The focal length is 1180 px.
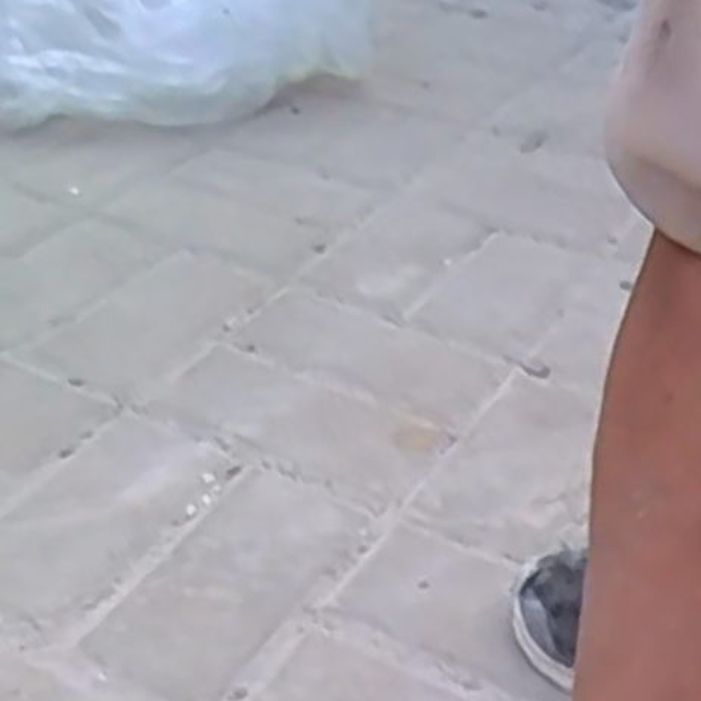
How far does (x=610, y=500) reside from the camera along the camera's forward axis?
0.38 metres

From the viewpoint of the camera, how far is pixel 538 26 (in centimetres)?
170.7

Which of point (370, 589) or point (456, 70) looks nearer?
point (370, 589)

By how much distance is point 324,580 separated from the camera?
2.341 feet

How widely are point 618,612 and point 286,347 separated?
1.934 ft

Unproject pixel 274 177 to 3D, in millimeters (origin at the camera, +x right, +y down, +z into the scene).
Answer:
(-77, -176, 1208)

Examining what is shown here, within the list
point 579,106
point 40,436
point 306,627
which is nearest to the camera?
point 306,627

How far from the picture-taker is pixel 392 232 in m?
1.11

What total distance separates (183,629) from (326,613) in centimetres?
8.3

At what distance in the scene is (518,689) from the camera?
65.0cm

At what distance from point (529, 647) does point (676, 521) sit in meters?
0.33

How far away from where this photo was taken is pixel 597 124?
1352 mm

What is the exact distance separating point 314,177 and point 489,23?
1.973 ft

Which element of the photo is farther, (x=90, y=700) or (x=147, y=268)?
(x=147, y=268)

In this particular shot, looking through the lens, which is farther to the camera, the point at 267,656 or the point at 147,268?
the point at 147,268

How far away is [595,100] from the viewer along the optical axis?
4.737 ft

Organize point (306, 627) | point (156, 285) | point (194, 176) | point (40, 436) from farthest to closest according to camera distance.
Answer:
point (194, 176) > point (156, 285) > point (40, 436) > point (306, 627)

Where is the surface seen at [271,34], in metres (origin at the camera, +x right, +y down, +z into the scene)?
(-0.088, -0.352, 1.320)

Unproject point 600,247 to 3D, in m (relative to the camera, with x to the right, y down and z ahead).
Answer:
(0.231, -0.095, 1.103)

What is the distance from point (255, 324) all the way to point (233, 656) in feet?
1.13

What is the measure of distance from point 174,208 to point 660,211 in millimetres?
787

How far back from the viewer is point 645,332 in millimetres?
390

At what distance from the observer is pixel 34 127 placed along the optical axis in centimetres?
121.0
